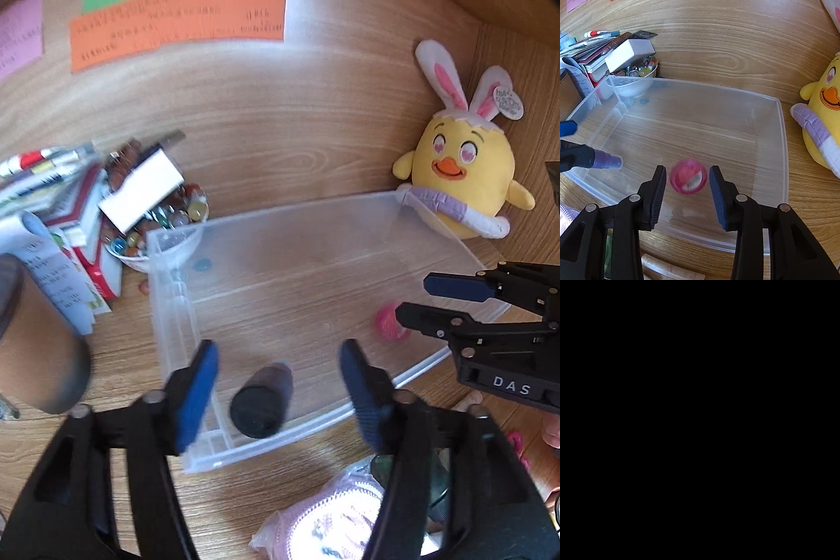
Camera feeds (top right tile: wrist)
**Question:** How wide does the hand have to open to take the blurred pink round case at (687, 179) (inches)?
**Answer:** My estimate is 1.7 inches.

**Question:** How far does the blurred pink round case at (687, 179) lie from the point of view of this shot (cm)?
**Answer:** Somewhere near 16.6 centimeters.

